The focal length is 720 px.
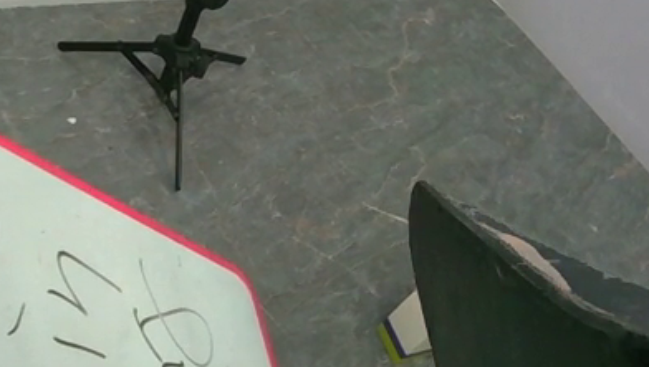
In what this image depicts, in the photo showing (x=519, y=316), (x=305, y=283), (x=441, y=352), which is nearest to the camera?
(x=519, y=316)

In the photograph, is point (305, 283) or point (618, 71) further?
point (618, 71)

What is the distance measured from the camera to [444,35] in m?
0.910

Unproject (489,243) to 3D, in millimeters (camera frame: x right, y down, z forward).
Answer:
(24, 9, 115)

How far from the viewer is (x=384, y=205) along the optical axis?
0.691 metres

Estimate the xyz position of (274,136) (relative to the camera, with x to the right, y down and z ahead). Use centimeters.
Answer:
(-5.0, -4.6, 68.6)

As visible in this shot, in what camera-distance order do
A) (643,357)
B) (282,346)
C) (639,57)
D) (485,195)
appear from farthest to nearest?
1. (639,57)
2. (485,195)
3. (282,346)
4. (643,357)

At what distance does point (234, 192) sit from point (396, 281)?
0.158 meters

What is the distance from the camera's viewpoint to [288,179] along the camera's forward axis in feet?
2.168

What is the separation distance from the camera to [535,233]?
75.0 centimetres

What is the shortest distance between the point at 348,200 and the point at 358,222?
24mm

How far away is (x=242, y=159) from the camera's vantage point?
65.3cm

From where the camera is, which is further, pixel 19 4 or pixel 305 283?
pixel 19 4

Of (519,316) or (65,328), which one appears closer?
(519,316)

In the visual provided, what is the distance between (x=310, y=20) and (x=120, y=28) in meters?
0.231

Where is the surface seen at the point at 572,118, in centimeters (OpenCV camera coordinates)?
(29.0, -8.1, 90.6)

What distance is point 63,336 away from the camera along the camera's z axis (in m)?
0.319

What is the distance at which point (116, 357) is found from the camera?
350mm

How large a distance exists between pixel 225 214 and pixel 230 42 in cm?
22.0

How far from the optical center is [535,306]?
0.098 m

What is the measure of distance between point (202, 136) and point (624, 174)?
502mm

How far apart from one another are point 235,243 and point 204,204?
44mm

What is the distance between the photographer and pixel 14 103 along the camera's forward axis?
58.4 centimetres
